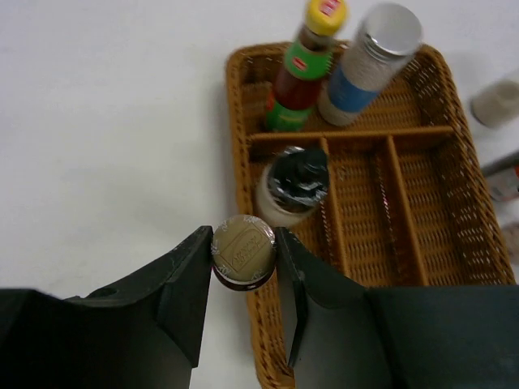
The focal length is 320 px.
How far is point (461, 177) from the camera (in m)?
0.384
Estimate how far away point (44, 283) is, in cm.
34.8
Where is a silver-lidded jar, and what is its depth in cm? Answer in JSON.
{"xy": [388, 38], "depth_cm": 28.8}
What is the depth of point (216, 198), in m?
0.394
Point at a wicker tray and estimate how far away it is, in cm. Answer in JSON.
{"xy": [406, 218], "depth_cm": 35.4}
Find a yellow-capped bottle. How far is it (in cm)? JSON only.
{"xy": [293, 97], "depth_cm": 31.8}
